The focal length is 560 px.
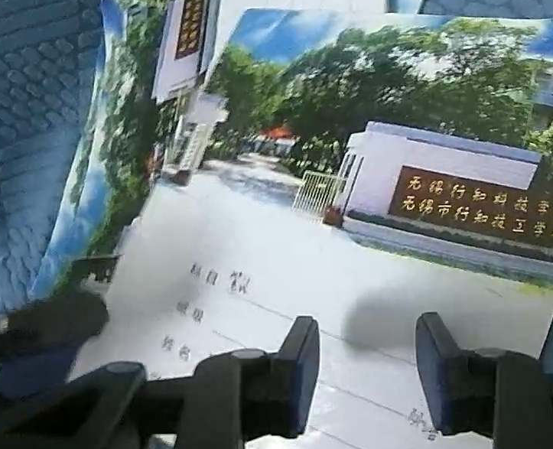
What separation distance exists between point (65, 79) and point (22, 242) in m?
0.109

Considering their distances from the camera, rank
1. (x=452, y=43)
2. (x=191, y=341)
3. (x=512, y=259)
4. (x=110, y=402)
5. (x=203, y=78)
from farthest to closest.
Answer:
(x=203, y=78) > (x=191, y=341) > (x=452, y=43) > (x=512, y=259) > (x=110, y=402)

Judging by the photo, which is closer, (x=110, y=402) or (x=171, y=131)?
(x=110, y=402)

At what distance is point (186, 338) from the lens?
22.2 cm

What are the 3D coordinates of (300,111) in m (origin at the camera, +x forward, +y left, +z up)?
(0.222, -0.009, 0.045)

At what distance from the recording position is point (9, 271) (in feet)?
1.149

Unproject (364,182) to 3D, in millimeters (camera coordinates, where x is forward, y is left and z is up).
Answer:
(195, -30, 15)

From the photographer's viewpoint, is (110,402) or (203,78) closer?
(110,402)

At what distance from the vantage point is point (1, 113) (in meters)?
0.331

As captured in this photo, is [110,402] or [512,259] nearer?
[110,402]

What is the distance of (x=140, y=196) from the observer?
276 mm

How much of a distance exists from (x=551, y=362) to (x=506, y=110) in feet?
0.269

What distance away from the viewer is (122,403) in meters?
0.083

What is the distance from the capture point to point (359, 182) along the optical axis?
19.6cm

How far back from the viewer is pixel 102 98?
325 millimetres

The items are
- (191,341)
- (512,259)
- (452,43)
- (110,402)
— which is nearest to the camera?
(110,402)

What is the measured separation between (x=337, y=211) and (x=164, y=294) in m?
0.089

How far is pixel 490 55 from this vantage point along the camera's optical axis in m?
0.179

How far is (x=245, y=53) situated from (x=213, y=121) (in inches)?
1.33

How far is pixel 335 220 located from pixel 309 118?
0.152 feet

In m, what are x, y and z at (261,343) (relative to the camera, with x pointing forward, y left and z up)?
(0.198, 0.006, -0.042)

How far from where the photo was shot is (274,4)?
0.260 m

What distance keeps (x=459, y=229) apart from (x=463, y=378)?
0.081 m
